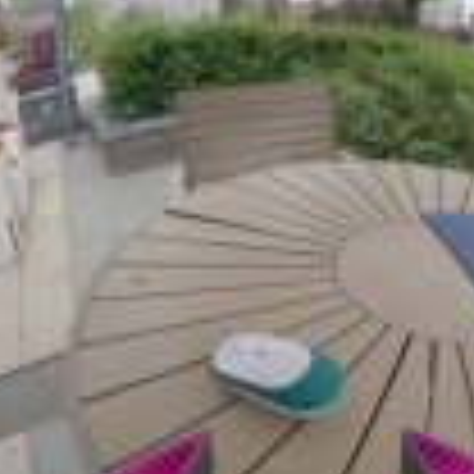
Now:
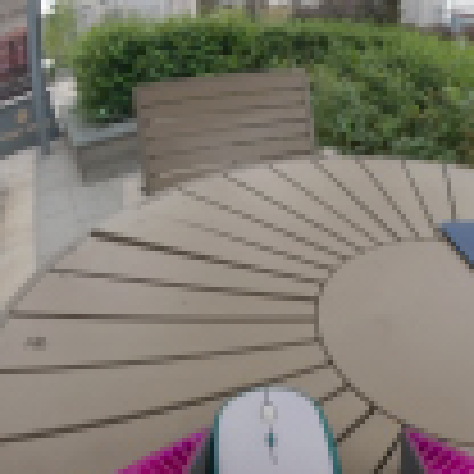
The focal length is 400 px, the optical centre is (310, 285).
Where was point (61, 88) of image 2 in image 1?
[82, 83]
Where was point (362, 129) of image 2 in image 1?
[378, 133]
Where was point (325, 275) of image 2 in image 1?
[341, 243]
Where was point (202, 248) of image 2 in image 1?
[254, 223]
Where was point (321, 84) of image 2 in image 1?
[340, 88]
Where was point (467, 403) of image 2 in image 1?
[428, 317]
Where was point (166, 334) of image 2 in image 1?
[235, 274]
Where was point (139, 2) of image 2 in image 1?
out of view
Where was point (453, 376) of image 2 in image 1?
[421, 303]
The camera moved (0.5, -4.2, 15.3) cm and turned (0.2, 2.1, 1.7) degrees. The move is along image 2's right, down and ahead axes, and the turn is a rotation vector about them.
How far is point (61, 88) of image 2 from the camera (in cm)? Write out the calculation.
Match in image 1: (82, 83)
Lens distortion: too large to triangulate
Depth by eye: about 367.8 cm
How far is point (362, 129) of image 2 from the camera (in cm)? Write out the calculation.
Match in image 1: (378, 133)
Lens distortion: too large to triangulate
Depth by eye: about 221.5 cm
